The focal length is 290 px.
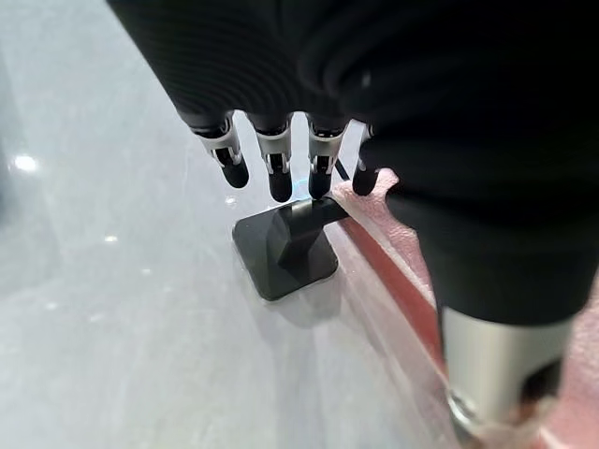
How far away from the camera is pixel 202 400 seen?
0.608 feet

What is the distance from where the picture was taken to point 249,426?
0.185 metres

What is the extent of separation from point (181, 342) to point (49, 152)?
18.0 centimetres

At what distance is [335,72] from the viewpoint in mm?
56

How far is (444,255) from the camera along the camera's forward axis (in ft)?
0.210

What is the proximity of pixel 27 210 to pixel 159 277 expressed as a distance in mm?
105

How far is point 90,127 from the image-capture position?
9.39 inches

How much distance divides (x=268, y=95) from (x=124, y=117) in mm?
234

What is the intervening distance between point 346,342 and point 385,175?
0.123 m

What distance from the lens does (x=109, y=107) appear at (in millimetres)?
249

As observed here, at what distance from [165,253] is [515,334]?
21.1 cm

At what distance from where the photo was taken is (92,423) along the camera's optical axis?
0.562ft

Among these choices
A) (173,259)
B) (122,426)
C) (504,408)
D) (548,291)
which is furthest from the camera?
(173,259)

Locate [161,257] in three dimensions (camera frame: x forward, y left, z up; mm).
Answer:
(213, 105, -11)

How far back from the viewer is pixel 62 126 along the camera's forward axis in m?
0.234

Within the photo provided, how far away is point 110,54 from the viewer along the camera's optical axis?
270mm

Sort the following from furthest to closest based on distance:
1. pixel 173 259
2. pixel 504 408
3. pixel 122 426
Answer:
pixel 173 259
pixel 122 426
pixel 504 408

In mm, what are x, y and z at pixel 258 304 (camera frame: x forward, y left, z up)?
(213, 35, -45)

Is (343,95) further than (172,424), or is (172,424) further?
(172,424)

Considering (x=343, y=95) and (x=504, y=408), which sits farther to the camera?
(x=504, y=408)

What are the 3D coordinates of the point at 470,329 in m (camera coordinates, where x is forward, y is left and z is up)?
(0.073, -0.041, -0.022)

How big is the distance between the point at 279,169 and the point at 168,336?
0.134m

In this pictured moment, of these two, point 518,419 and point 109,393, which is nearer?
point 518,419
